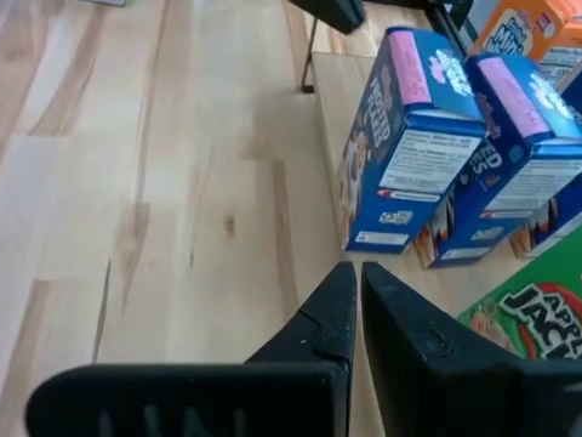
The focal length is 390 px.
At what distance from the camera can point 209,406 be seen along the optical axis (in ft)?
0.117

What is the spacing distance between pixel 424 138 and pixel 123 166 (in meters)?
0.254

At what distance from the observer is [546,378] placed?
0.033 m

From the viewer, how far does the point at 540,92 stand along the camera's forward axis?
0.587 feet

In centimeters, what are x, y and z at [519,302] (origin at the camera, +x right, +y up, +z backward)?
(11.4, -4.2, -18.6)

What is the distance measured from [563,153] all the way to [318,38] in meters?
0.370

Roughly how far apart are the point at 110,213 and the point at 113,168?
43 mm

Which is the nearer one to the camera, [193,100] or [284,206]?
[284,206]

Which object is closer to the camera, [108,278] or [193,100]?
[108,278]

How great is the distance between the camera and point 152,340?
0.853ft

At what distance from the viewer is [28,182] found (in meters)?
0.312

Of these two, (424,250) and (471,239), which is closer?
(471,239)

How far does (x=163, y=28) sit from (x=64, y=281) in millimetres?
298

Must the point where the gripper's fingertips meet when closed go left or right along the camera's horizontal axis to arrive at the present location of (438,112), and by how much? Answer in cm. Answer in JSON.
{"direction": "right", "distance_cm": 4.2}

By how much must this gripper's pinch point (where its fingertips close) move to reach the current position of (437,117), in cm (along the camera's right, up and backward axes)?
(4.1, 6.1, -5.3)

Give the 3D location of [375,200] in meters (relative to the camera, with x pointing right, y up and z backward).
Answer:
(0.044, 0.009, -0.204)

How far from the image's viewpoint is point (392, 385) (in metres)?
0.073

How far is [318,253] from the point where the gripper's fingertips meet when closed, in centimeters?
20.3

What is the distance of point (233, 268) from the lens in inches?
11.57

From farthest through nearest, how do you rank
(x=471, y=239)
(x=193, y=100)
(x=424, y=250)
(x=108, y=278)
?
(x=193, y=100), (x=108, y=278), (x=424, y=250), (x=471, y=239)

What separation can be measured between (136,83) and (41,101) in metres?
0.079

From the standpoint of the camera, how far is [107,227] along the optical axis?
0.299 m

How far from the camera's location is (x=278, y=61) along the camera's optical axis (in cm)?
43.7

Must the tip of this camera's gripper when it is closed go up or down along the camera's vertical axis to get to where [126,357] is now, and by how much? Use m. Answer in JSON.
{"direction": "down", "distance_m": 0.067}

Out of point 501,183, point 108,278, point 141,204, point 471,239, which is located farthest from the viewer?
point 141,204

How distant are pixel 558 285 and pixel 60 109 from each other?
0.389 meters

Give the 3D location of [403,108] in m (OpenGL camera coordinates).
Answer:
(0.048, 0.047, -0.164)
